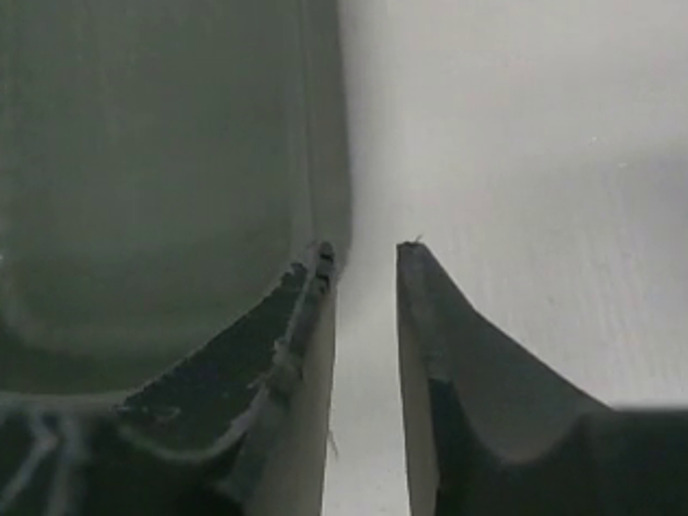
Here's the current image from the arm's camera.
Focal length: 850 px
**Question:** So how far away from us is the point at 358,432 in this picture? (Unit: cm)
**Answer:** 36.1

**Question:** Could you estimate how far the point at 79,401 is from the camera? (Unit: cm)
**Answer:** 36.7

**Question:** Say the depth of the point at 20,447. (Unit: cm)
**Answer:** 3.5

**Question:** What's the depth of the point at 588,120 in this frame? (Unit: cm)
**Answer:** 30.3

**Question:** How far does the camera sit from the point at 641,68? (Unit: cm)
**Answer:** 29.3

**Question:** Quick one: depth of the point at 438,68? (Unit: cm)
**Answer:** 33.1

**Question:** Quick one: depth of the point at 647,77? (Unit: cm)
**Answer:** 29.2

